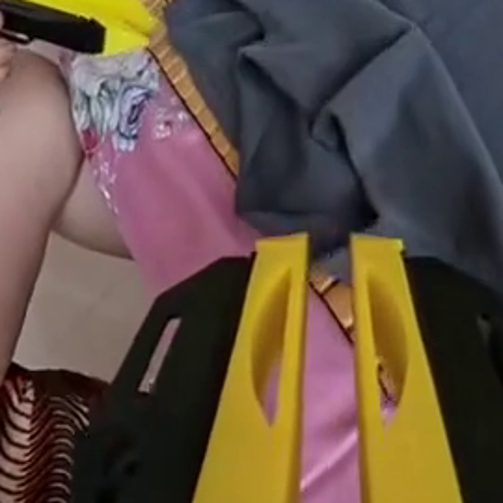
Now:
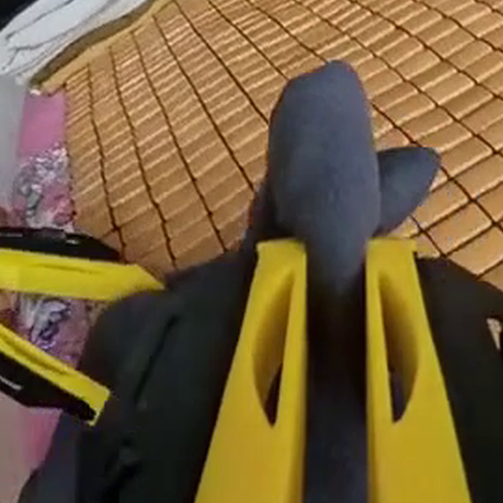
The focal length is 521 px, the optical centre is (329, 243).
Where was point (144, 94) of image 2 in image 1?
out of view
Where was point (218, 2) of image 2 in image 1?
out of view
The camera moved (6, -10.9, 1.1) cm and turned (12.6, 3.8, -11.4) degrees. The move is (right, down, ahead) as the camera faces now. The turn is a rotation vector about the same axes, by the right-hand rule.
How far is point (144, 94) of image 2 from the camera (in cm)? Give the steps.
Match in image 1: out of view, so can't triangulate
Estimated depth ≈ 54.5 cm
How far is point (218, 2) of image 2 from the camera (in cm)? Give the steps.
Match in image 1: out of view, so can't triangulate
Estimated depth ≈ 64.0 cm
